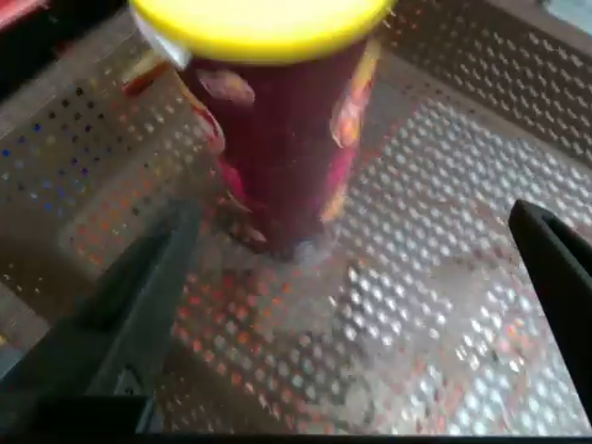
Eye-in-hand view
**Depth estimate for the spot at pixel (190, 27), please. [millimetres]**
109 millimeters

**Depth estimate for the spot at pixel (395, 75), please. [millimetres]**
342 millimeters

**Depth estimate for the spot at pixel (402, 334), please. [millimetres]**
274 millimeters

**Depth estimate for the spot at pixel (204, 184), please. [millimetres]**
317 millimeters

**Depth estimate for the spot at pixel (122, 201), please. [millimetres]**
311 millimeters

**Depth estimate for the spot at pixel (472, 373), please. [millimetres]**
263 millimeters

